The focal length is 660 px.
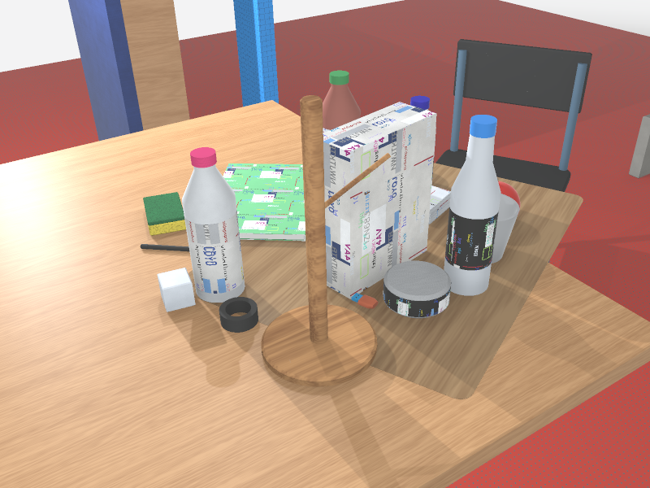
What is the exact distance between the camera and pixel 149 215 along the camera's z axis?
1.01 meters

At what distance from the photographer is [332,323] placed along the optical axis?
799 millimetres

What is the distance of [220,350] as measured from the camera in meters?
0.78

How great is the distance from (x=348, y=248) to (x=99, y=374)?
0.33 meters

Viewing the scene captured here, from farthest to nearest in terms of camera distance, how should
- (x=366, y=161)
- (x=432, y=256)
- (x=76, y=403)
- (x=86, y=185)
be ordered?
(x=86, y=185) → (x=432, y=256) → (x=366, y=161) → (x=76, y=403)

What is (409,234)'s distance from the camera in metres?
0.90

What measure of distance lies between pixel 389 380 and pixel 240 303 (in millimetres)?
219

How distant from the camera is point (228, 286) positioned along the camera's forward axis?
2.798 ft

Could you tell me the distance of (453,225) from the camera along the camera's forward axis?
823mm

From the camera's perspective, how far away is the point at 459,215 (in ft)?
2.65

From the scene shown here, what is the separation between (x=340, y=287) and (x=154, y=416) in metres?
0.29

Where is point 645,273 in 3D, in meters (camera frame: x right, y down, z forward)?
(1.212, 0.112, 2.504)

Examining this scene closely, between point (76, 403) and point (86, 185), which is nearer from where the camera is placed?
point (76, 403)

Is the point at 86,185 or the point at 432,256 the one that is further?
the point at 86,185

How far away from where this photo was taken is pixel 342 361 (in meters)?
0.74

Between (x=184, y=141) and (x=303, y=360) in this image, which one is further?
(x=184, y=141)

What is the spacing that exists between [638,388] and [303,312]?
1.57 meters

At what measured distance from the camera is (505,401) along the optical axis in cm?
70.5

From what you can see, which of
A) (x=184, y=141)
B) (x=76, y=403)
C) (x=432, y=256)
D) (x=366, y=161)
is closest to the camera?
(x=76, y=403)

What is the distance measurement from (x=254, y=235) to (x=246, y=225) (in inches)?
0.99

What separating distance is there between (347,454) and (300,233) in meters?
0.40

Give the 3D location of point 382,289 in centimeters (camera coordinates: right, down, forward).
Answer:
(7.6, 6.0, 87.9)

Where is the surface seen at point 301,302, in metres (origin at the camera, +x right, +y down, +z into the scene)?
(-0.031, 0.075, 0.859)
